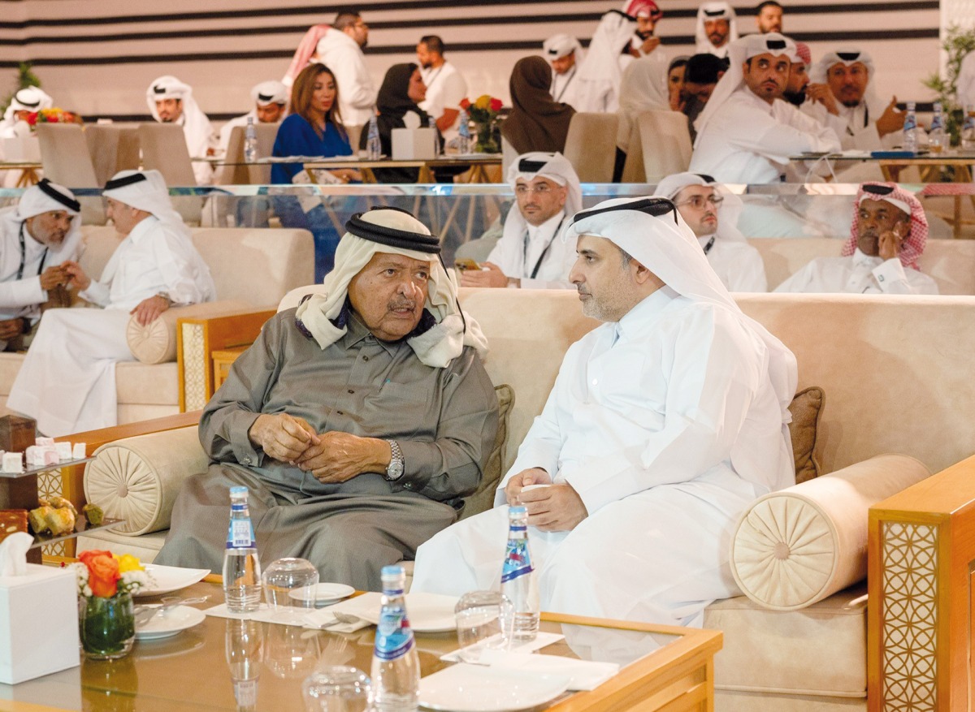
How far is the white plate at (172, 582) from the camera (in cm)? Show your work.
Opposite edges: (145, 572), (210, 572)
Actual size ≈ 13.2 cm
Size in pixels = 210 − 145 = 65 px
Focal length ≈ 1320 px
Distance = focal length × actual size / size in pixels = 1320 × 13.2 / 65 = 268.1 cm
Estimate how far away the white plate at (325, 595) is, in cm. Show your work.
Opposite edges: (288, 593), (354, 593)
Actual size ≈ 12.8 cm
Size in pixels = 354 − 288 = 66 px
Distance = focal length × actual size / size in pixels = 1320 × 12.8 / 66 = 256.0 cm
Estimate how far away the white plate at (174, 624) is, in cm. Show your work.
Opposite edges: (135, 629), (205, 613)
Actual size ≈ 13.2 cm
Size in pixels = √((205 − 135)² + (629 − 613)²) = 72 px
Distance = focal length × actual size / size in pixels = 1320 × 13.2 / 72 = 242.0 cm
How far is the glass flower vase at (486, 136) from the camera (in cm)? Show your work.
Opposite edges: (493, 122), (492, 153)
Actual size ≈ 22.1 cm
Size in pixels = √((493 − 492)² + (153 − 122)²) = 31 px
Distance = focal length × actual size / size in pixels = 1320 × 22.1 / 31 = 941.0 cm
